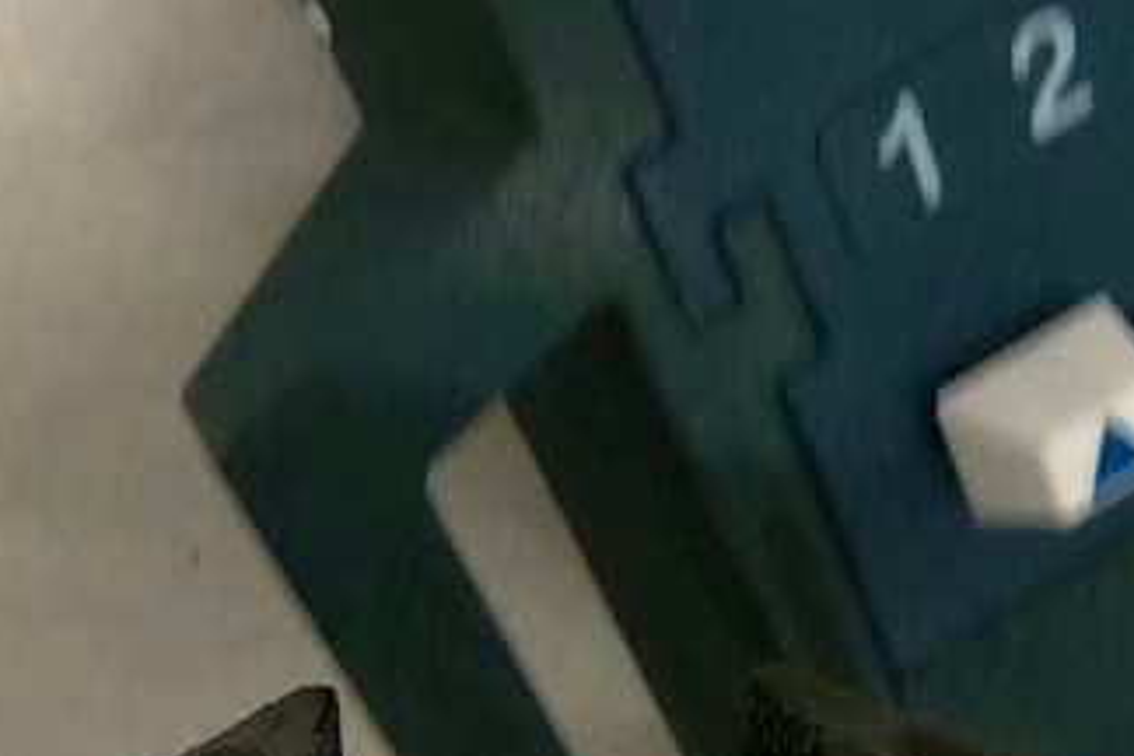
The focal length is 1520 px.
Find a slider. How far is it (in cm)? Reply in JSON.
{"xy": [1065, 414], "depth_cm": 13.4}
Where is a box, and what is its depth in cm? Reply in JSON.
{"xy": [579, 92], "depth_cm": 12.4}
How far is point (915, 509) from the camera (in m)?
0.148
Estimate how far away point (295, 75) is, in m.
0.201
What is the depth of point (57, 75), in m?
0.192
